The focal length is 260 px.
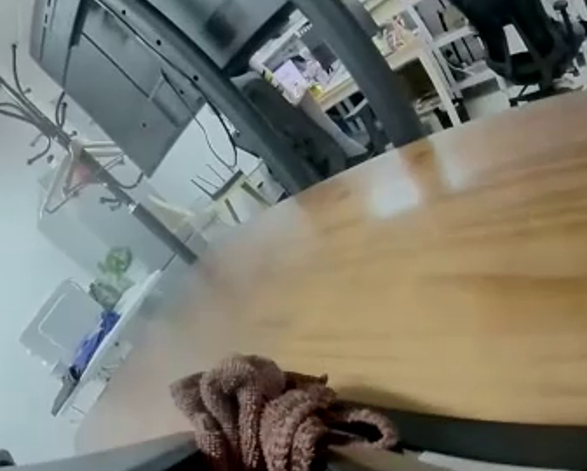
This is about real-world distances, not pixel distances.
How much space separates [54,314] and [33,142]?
70.5 centimetres

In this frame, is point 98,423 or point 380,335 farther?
point 98,423

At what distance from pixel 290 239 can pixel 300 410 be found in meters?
0.289

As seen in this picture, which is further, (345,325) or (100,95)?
(100,95)

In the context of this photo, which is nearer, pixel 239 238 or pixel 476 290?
pixel 476 290

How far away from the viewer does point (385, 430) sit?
0.087 metres

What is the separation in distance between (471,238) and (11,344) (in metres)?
2.093

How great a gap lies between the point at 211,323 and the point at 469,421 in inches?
11.77

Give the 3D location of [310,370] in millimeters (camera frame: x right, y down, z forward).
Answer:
(14, 90, 162)

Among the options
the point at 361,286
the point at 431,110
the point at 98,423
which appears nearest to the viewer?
the point at 361,286

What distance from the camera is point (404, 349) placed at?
0.136m

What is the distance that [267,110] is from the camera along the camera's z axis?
4.058 feet

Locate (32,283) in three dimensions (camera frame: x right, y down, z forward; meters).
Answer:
(-1.653, 0.202, 1.186)

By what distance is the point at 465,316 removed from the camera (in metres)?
0.129

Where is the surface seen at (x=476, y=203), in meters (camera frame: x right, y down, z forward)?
(0.140, -0.030, 0.192)

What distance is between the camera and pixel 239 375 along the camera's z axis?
0.255ft

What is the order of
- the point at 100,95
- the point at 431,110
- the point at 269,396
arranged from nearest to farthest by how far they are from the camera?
the point at 269,396 → the point at 100,95 → the point at 431,110

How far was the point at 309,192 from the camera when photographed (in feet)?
1.489

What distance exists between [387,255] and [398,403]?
120mm

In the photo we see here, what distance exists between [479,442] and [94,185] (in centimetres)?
104.3

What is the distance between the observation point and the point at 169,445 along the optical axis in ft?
0.195

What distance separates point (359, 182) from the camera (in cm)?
35.7

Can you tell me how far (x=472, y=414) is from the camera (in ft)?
0.288
